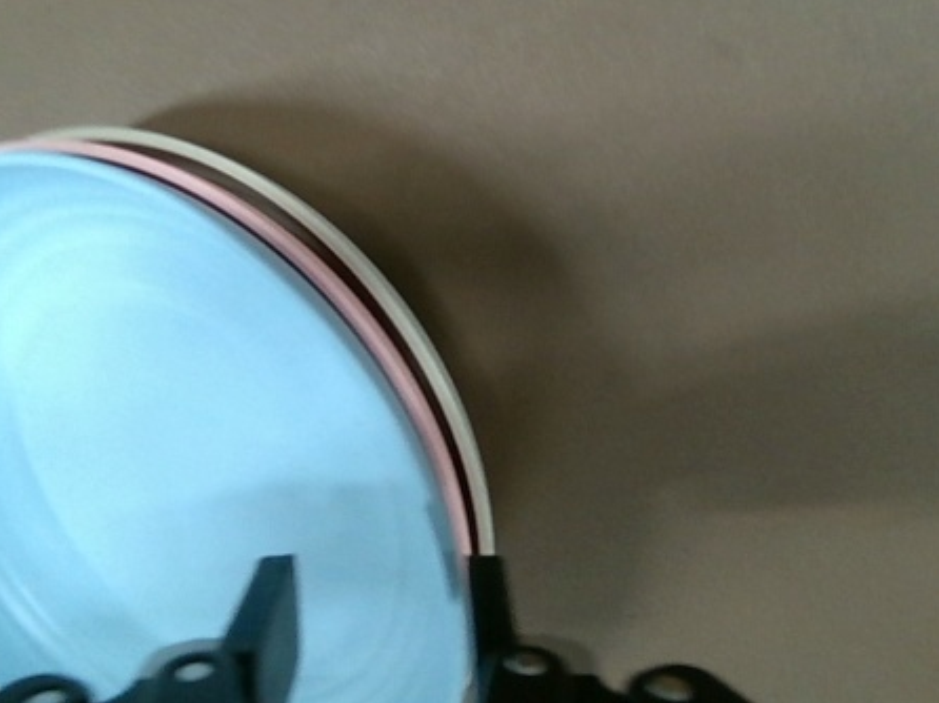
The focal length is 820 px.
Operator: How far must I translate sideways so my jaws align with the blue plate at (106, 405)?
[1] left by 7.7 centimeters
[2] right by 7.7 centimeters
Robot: 1
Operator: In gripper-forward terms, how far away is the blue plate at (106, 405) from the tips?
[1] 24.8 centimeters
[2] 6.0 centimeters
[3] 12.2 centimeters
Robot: 2
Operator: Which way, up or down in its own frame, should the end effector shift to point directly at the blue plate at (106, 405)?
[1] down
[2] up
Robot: 2
